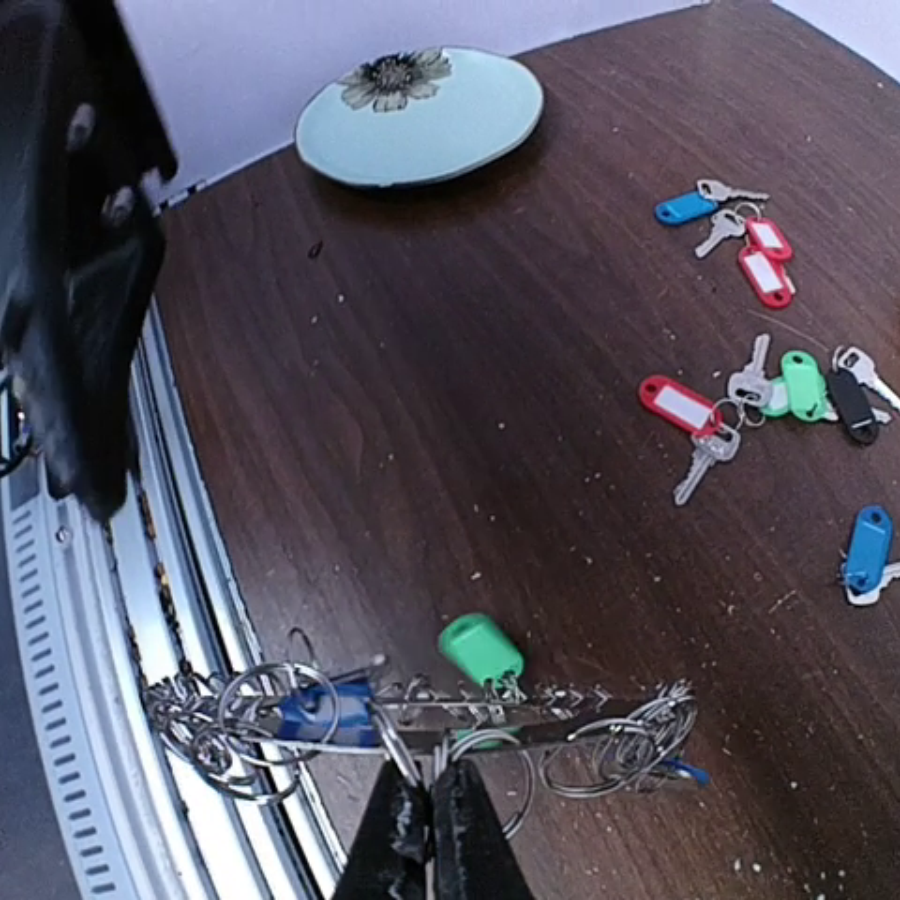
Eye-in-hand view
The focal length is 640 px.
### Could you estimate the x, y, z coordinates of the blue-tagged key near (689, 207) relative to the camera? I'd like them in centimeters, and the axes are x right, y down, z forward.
(18.2, -16.1, 38.5)

